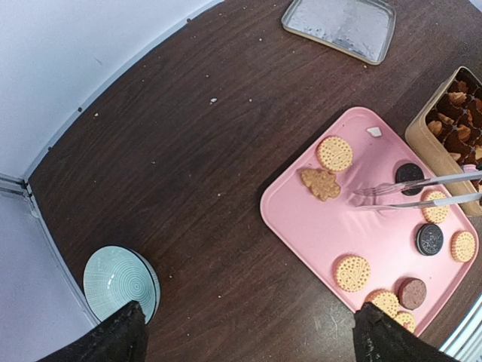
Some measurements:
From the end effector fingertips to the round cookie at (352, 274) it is 0.242 metres.
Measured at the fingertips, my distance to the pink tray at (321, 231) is 0.238 metres.
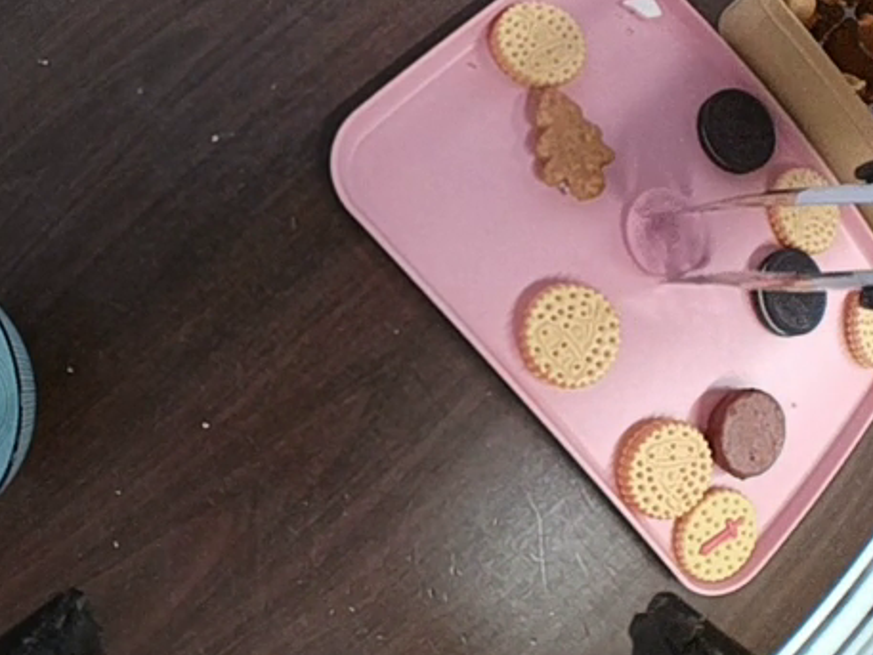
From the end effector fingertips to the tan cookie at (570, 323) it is 0.212 metres.
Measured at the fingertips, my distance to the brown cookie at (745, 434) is 0.255 metres.
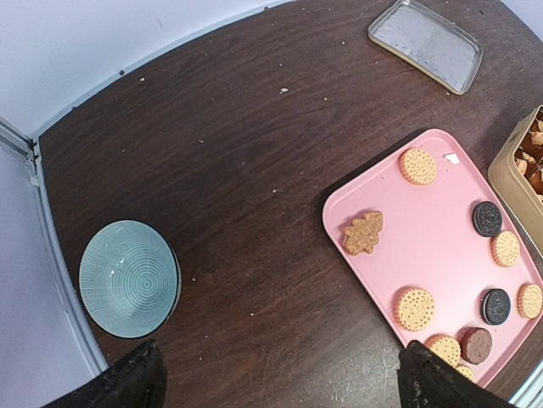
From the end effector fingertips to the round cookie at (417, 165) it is 0.294 metres.
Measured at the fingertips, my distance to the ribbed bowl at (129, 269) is 0.236 metres.
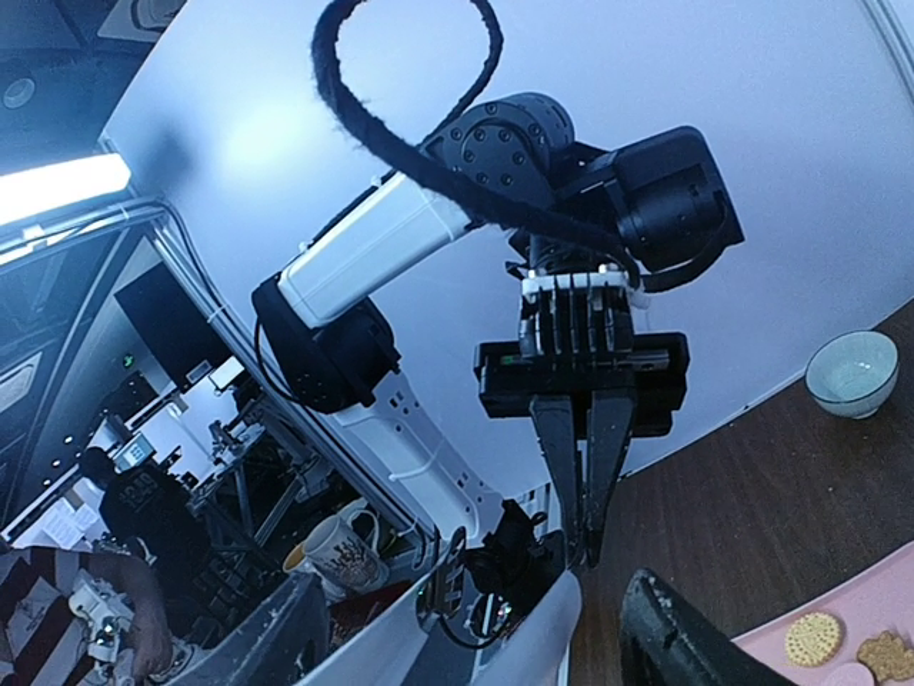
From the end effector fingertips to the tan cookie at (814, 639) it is 0.366 metres.
